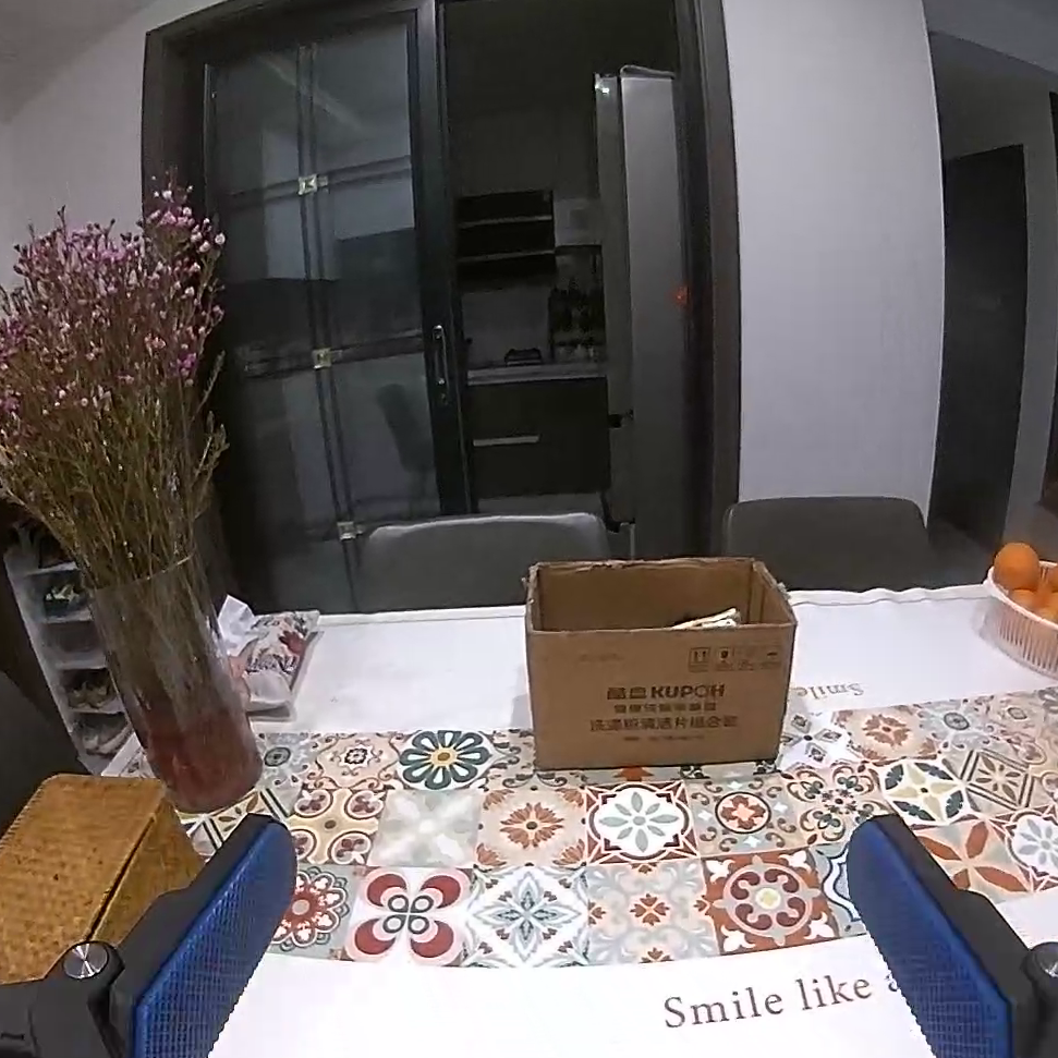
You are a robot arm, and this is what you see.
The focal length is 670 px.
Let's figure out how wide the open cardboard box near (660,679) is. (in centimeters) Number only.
23.4
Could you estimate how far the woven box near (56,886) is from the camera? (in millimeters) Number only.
365
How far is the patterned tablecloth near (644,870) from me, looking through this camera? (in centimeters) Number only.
51.6
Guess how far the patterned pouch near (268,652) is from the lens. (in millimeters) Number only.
763
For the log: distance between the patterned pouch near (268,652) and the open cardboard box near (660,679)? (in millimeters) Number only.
484
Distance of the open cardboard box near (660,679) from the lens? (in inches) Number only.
22.9
